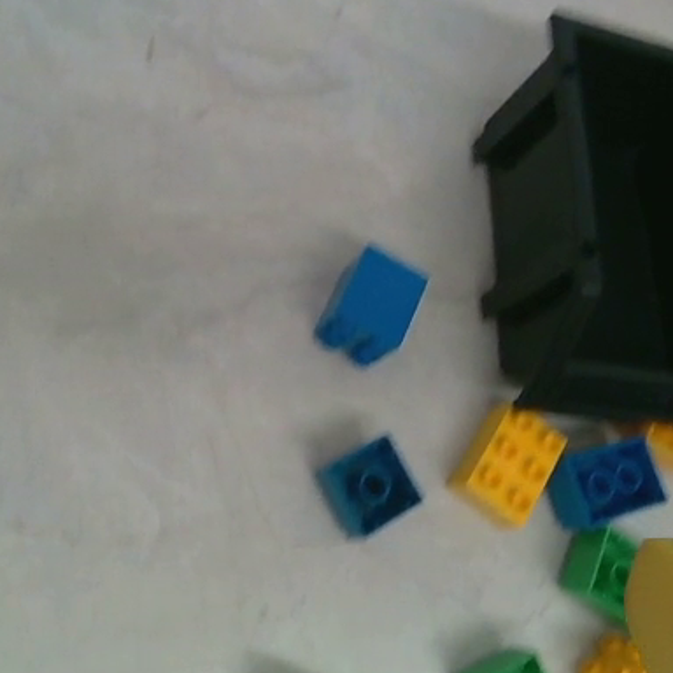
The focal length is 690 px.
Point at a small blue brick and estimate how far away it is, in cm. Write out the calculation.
Position in the image: (375, 300)
Edge pixels: (348, 355), (397, 260)
Size in the image = sqrt((397 - 348)^2 + (355 - 260)^2) = 107 px
Real size: about 4.7 cm
Depth = focal length * real size / size in the image = 690 * 4.7 / 107 = 30.3 cm
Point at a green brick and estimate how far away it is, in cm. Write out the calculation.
Position in the image: (600, 554)
Edge pixels: (591, 606), (603, 529)
Size in the image = sqrt((603 - 591)^2 + (606 - 529)^2) = 78 px
Real size: about 3.3 cm
Depth = focal length * real size / size in the image = 690 * 3.3 / 78 = 29.2 cm
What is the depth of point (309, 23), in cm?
37.7
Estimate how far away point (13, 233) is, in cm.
29.5
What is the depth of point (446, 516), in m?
0.308
